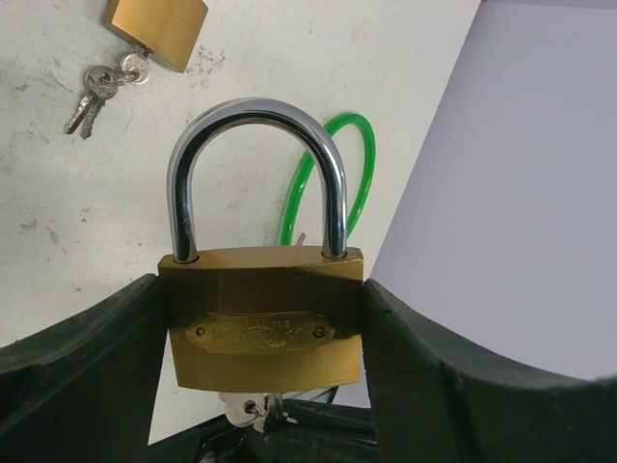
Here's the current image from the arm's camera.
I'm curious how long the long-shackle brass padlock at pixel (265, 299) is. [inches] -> 3.9 in
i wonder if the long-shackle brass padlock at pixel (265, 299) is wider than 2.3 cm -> yes
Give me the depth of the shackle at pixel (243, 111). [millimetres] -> 130 mm
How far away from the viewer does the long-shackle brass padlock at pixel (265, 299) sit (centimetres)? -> 13.9 cm
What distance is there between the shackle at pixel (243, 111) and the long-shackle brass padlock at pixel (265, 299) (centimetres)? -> 6.1 cm
